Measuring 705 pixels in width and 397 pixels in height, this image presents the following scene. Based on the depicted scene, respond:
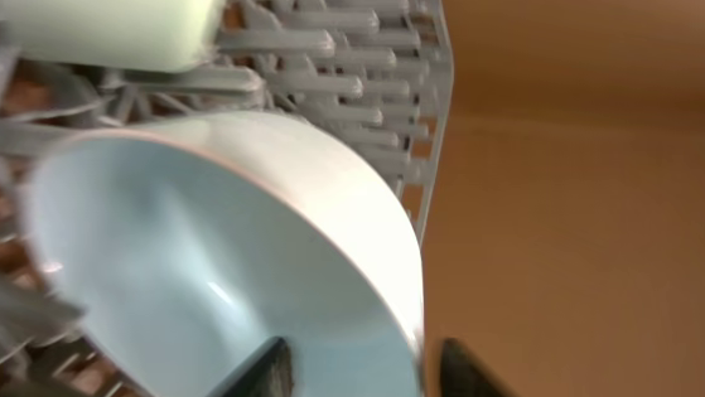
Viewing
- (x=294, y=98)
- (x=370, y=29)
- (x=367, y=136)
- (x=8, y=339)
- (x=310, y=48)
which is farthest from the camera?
(x=367, y=136)

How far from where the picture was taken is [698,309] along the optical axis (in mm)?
570

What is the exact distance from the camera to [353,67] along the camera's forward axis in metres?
0.394

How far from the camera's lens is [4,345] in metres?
0.175

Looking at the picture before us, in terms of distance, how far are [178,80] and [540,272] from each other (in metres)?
0.619

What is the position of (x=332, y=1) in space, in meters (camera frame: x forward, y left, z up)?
(0.379, 0.018, 0.181)

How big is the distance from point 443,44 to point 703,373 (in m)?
0.581

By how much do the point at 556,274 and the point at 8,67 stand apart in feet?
2.248

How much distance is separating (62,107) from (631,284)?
2.344 feet

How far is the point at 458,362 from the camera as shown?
76 millimetres

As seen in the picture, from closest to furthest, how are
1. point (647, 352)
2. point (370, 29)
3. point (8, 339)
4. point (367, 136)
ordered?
point (8, 339), point (370, 29), point (367, 136), point (647, 352)

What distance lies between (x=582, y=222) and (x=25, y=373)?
0.692m

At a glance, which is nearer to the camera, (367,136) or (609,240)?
(367,136)

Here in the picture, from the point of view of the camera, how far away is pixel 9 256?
0.182 metres

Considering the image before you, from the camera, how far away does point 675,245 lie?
595 mm

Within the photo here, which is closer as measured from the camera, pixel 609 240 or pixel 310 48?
pixel 310 48

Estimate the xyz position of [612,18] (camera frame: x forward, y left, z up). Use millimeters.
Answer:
(440, -285, 198)

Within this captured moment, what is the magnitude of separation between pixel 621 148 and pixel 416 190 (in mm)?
373

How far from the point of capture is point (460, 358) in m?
0.080

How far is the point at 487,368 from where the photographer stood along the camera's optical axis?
2.111 feet

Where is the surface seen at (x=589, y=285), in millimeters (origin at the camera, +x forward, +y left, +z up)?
(622, -370, -136)

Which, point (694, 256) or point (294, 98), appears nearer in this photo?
point (294, 98)

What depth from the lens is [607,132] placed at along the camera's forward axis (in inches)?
25.93
